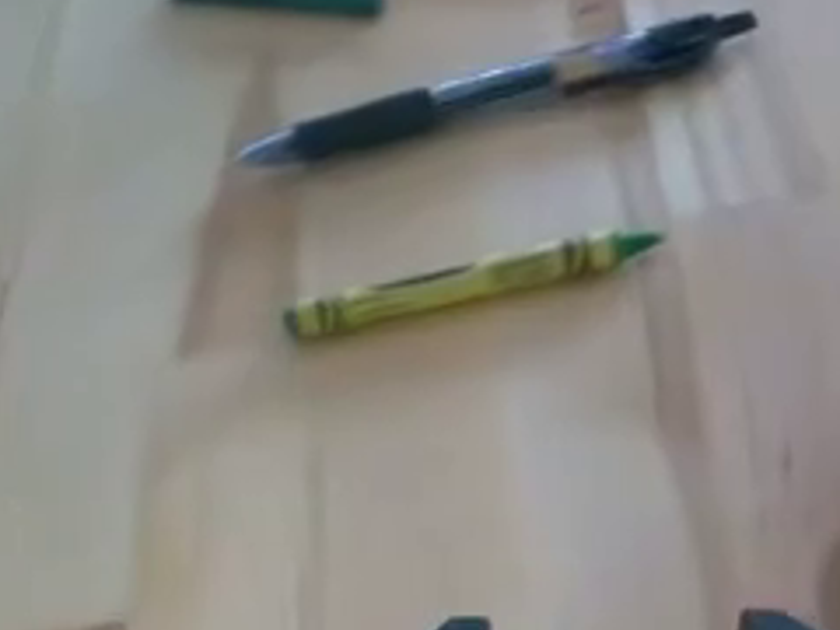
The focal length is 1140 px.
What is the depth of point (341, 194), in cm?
30.0
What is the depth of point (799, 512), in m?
0.233
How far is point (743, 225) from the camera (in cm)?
27.3
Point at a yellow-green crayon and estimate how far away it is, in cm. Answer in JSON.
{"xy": [477, 278], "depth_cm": 27.0}
